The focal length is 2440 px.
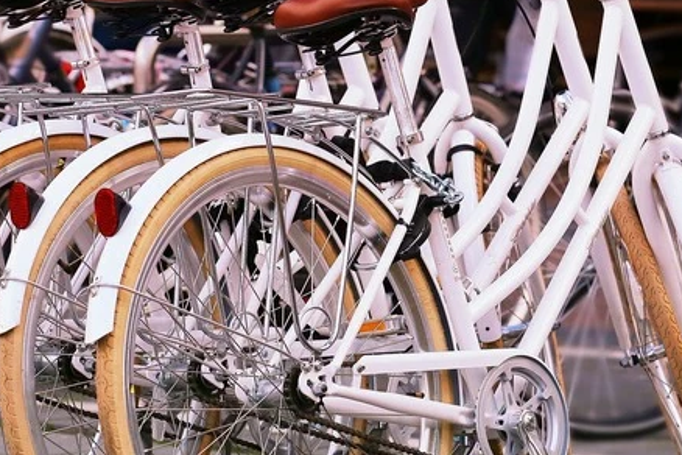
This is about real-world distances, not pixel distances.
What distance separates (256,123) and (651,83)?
825 mm

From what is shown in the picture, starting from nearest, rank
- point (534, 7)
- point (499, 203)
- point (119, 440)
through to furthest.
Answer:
point (119, 440), point (499, 203), point (534, 7)

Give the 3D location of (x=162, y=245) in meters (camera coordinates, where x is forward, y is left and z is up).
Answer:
(4.10, 0.30, -0.03)

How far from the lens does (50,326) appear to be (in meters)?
4.54

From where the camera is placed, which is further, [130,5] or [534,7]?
[534,7]

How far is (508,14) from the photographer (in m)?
6.78

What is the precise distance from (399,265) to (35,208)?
173cm

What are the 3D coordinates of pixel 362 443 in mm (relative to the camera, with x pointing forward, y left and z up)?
(4446, -38, -393)

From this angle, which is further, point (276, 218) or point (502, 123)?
point (502, 123)

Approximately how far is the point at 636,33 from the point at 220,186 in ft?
3.96

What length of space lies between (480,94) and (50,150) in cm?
200

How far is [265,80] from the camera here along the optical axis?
21.8 ft

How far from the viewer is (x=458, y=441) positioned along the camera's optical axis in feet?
15.1

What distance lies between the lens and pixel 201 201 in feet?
13.6

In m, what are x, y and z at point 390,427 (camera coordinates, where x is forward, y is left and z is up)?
(4.64, -0.09, -0.38)

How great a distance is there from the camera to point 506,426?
4.62 meters

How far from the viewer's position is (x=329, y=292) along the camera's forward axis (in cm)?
453

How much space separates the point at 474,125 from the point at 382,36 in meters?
0.68

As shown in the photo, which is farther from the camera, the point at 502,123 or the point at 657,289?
the point at 502,123

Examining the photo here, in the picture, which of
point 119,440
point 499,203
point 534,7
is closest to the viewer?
point 119,440

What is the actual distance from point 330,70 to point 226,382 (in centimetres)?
163

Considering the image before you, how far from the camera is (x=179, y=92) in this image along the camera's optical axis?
168 inches

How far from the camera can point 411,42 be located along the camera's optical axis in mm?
5088
